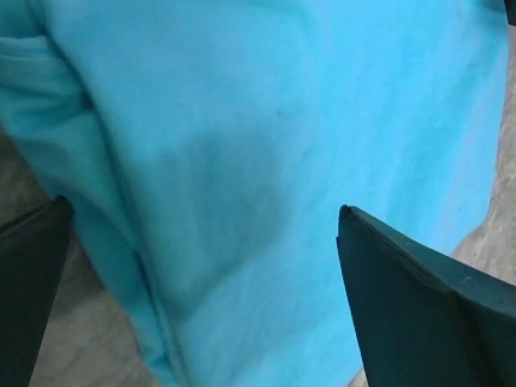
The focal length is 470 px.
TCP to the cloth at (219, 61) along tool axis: 48 millimetres
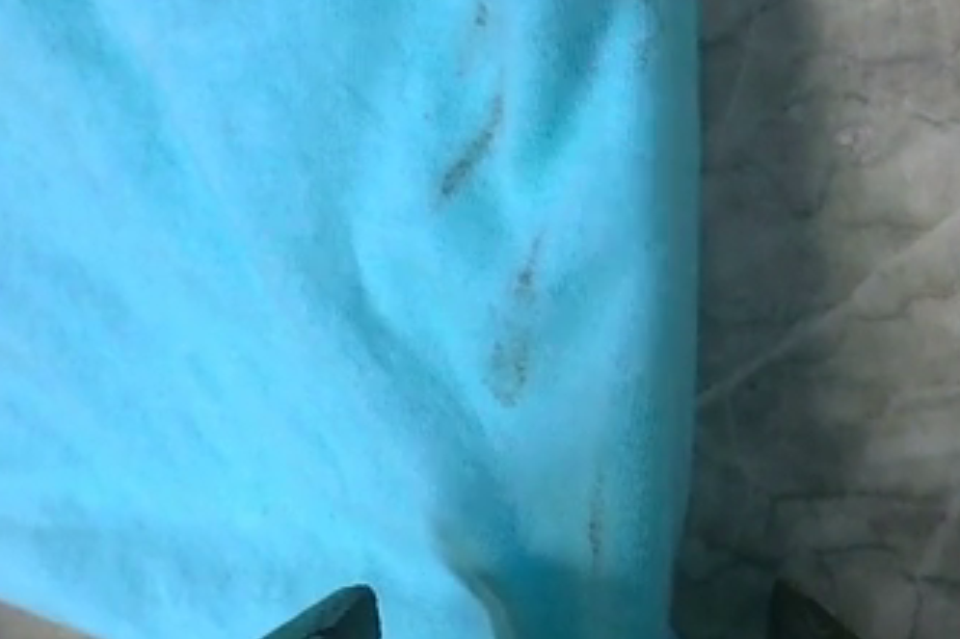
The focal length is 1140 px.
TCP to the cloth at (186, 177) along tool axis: 55 millimetres
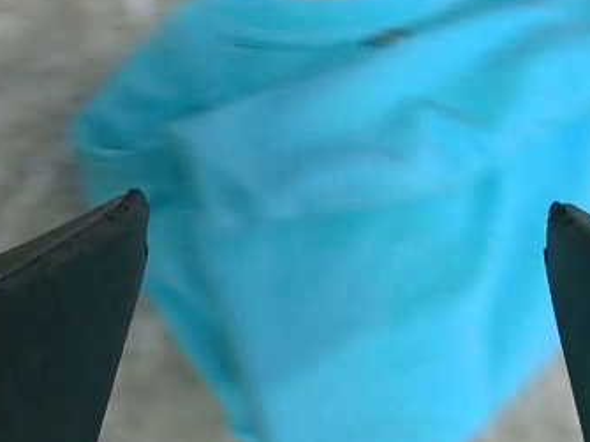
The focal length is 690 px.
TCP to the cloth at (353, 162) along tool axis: 78 millimetres
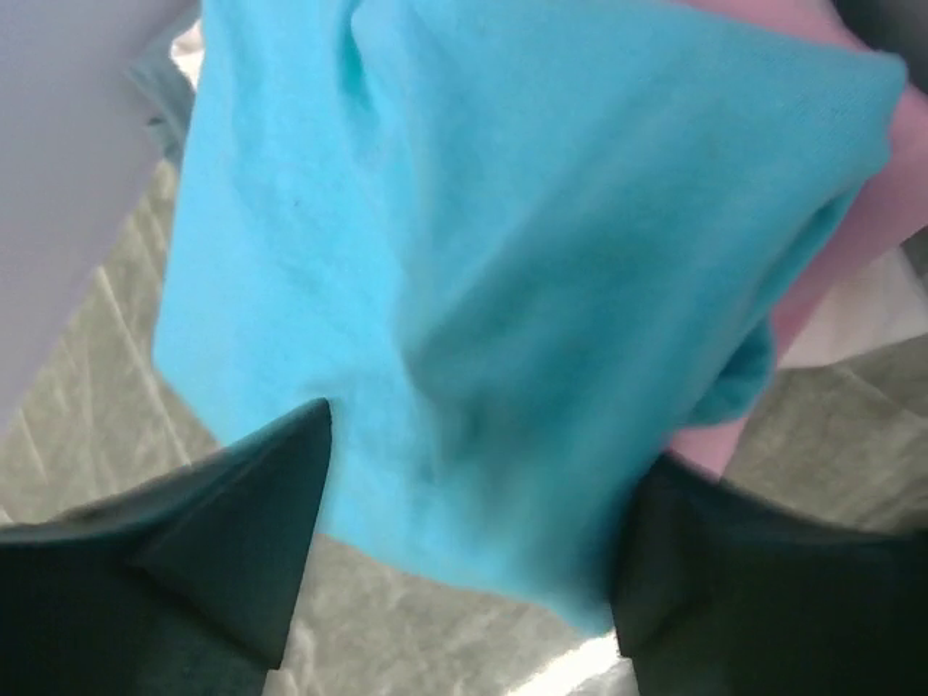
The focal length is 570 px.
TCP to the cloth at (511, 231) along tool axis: 14 millimetres
